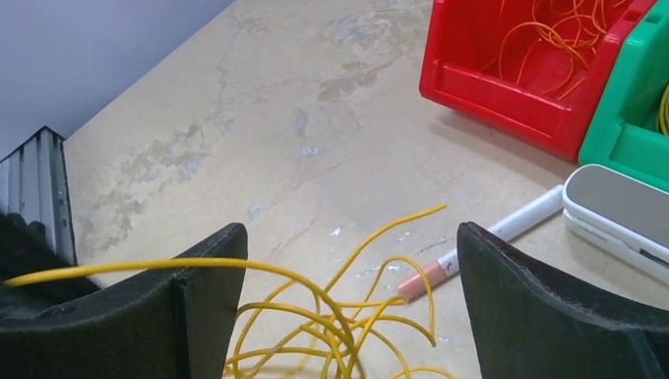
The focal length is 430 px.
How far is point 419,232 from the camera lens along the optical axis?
0.283 m

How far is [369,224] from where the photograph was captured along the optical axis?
0.304 metres

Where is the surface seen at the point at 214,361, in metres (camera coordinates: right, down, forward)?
(-0.032, 0.046, 0.117)

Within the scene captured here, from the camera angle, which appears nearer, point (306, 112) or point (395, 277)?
point (395, 277)

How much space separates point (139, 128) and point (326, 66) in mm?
248

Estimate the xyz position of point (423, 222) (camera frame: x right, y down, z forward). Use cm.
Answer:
(6.0, 2.2, 28.5)

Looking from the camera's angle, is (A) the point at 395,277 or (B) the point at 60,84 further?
(B) the point at 60,84

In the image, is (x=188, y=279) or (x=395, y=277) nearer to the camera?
(x=188, y=279)

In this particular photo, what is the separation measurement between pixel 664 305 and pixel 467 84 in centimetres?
16.6

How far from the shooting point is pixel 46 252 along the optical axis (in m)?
0.095

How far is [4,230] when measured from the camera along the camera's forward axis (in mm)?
89

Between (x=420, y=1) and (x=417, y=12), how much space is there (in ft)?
0.050

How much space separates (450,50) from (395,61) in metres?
0.095

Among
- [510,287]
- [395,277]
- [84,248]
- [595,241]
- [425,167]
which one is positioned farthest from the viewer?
[84,248]

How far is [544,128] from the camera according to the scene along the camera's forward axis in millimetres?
242

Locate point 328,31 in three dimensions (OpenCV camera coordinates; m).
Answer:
(-0.006, -0.166, 0.449)

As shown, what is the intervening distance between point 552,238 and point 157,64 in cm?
53.9

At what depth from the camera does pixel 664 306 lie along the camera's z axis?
202mm

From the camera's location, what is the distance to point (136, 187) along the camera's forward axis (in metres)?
0.455

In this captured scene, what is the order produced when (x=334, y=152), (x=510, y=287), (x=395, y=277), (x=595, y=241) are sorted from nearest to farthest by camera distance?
(x=510, y=287) → (x=595, y=241) → (x=395, y=277) → (x=334, y=152)

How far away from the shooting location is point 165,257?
382mm

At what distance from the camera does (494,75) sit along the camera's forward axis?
0.317m

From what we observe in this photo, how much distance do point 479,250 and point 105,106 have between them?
0.597 meters
